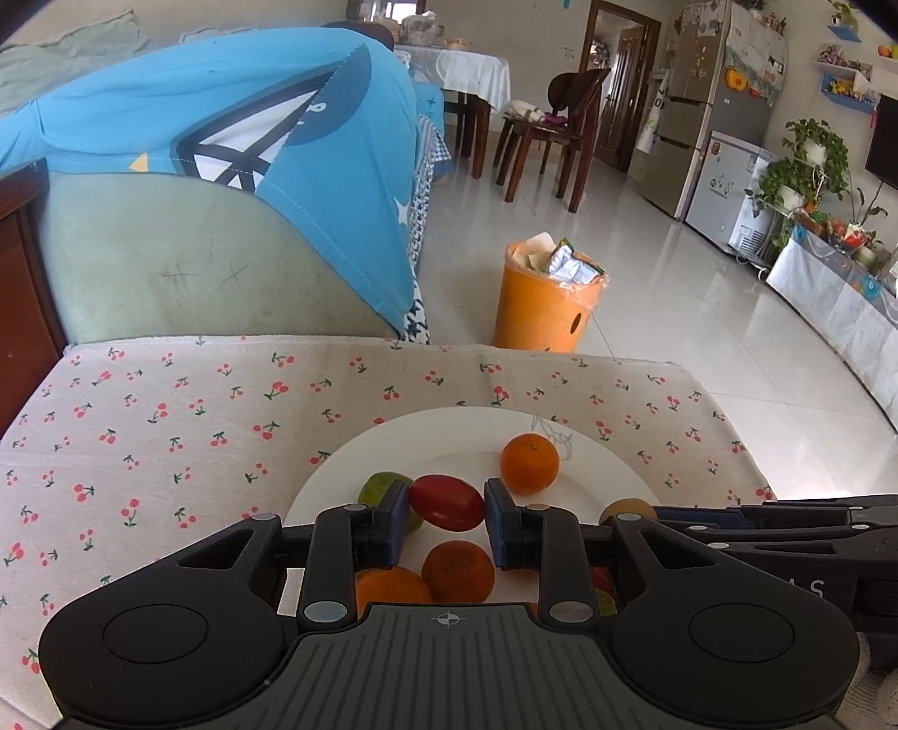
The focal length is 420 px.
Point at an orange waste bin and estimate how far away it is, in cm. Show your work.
Location: (544, 315)
Opposite edges: (501, 293), (594, 307)
Size in pixels = √((594 - 501)² + (307 - 293)²) = 94 px
Real size ≈ 17.5 cm
Distance = focal length · real size / size in pixels = 420 · 17.5 / 94 = 78.2 cm
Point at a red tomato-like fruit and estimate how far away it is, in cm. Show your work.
Location: (444, 500)
Opposite edges: (439, 526), (455, 477)
Size in pixels = √((455 - 439)² + (526 - 477)²) = 52 px
Real size ≈ 1.8 cm
Distance = focal length · real size / size in pixels = 420 · 1.8 / 52 = 14.5 cm
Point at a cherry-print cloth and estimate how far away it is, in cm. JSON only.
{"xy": [141, 447], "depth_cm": 20.9}
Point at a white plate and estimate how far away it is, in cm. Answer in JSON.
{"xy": [456, 442], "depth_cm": 24.4}
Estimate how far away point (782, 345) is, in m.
1.30
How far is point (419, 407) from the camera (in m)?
0.28
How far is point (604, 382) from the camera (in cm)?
32.3
